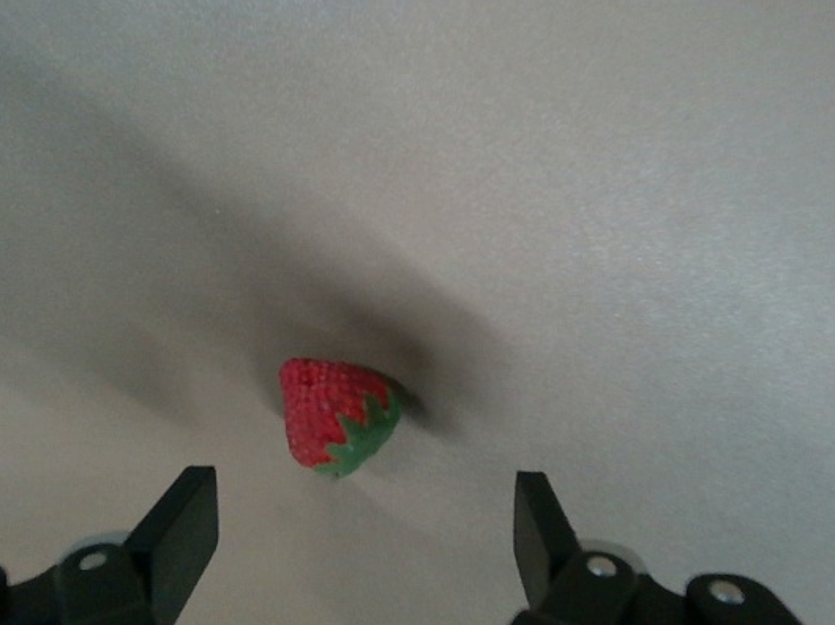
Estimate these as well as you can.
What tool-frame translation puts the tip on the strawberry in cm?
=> 0.6 cm to the left, 3.0 cm up, 0.1 cm back
